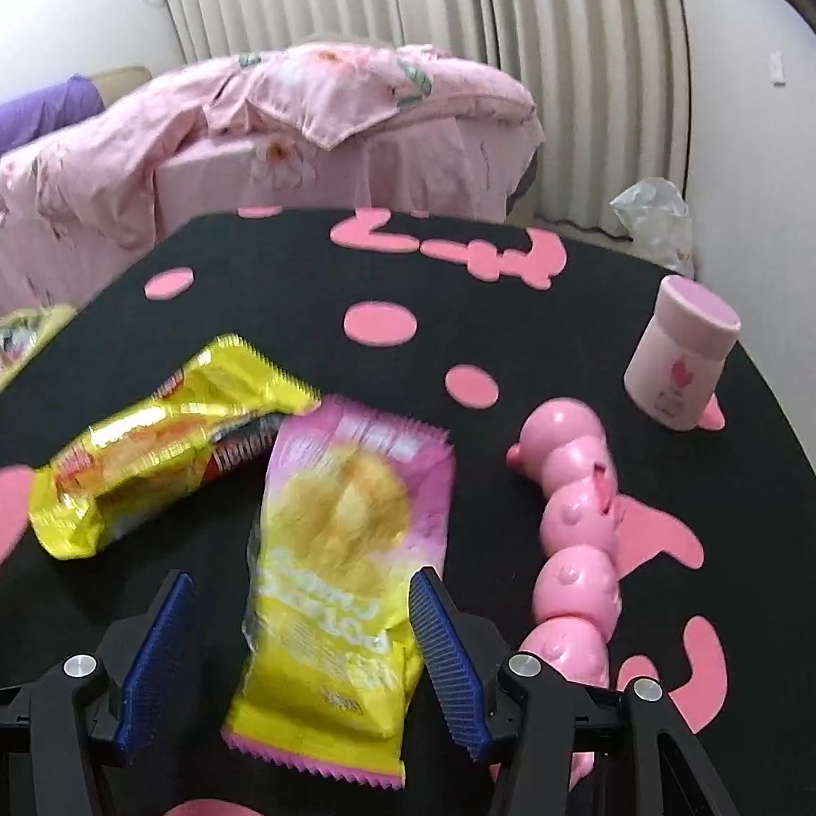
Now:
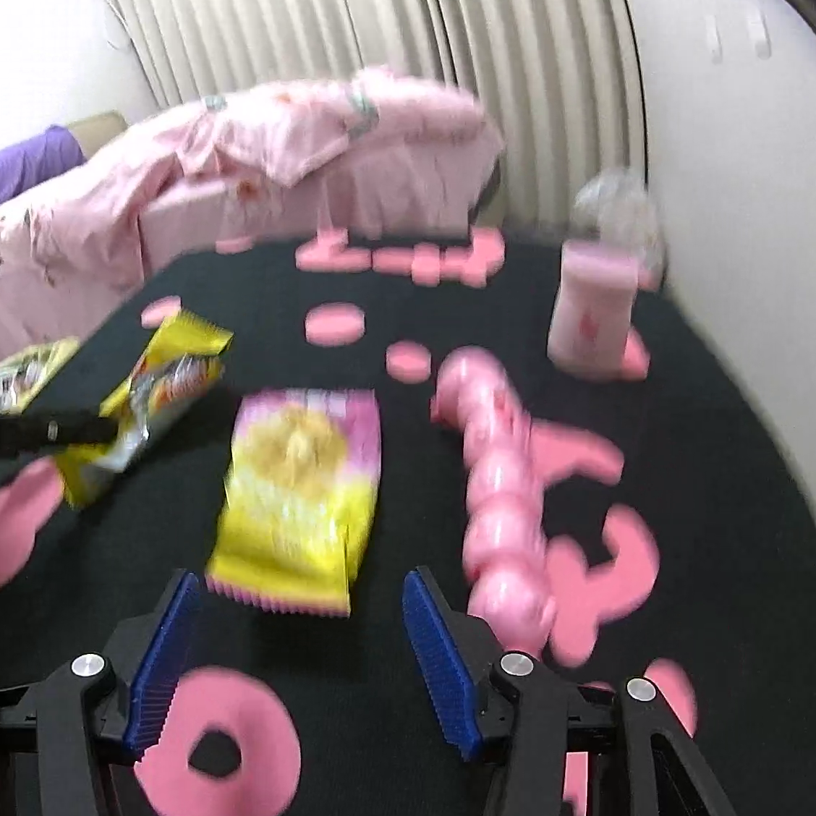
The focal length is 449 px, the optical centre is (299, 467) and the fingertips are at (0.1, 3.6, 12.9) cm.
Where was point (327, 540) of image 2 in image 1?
[381, 671]
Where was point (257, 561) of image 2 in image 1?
[295, 713]
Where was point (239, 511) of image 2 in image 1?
[276, 640]
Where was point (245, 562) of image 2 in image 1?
[278, 714]
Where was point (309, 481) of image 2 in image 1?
[360, 562]
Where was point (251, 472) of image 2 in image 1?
[288, 555]
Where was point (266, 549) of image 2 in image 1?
[308, 699]
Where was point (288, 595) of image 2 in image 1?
[331, 757]
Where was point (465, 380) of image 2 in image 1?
[559, 439]
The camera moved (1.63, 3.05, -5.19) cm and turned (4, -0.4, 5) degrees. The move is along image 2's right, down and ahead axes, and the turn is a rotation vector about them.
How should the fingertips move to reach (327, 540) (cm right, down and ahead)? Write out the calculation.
In image 1: (381, 671)
Lens distortion: large, but it mostly cancels out here
Without the rotation = (381, 671) rotated by (-4, 0.4, -5) degrees = (407, 702)
Disparity in y = 702 - 540 = 162 px
Pixels from centre = 702 - 467 = 235 px
Depth = (focal length * move down - pixels from centre * move ahead) / disparity = (449 * 3.05 - 235 * (-5.19)) / 162 = (1369.45 - (-1219.65)) / 162 = 2589.1 / 162 = 16.0 cm
Right of the camera = (x - centre x) * depth / focal length = (327 - 299) * 16.0 / 449 = 1.0 cm
Down from the camera = (y - centre y) * depth / focal length = (540 - 467) * 16.0 / 449 = 2.6 cm
From the fingertips = (right, down, depth) - fingertips = (1.0, 2.6, 16.0) - (0.1, 3.6, 12.9) = (0.9, -1.0, 3.1) cm
If I closed now, would that point be between the fingertips? no
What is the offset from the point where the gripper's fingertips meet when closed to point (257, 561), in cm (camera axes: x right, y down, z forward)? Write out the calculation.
In image 1: (295, 713)
Lens distortion: too large to triangulate
Estimated depth ≈ 14.2 cm
Right of the camera = (x - centre x) * depth / focal length = (257 - 299) * 14.2 / 449 = -1.3 cm
Down from the camera = (y - centre y) * depth / focal length = (561 - 467) * 14.2 / 449 = 3.0 cm
From the fingertips = (right, down, depth) - fingertips = (-1.3, 3.0, 14.2) - (0.1, 3.6, 12.9) = (-1.4, -0.6, 1.3) cm
If I closed now, would that point be between the fingertips? maybe
